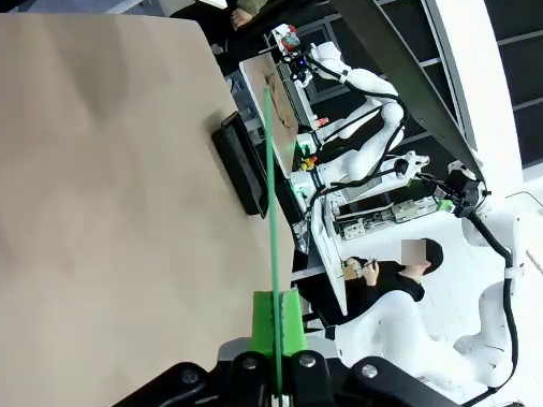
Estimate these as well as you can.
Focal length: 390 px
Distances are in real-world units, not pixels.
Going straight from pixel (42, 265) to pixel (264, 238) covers 54.9 cm.
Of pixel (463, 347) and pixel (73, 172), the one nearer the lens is pixel (73, 172).
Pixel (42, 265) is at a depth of 24.0 cm.
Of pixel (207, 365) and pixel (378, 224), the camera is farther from pixel (378, 224).
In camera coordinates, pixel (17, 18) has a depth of 26.7 cm.
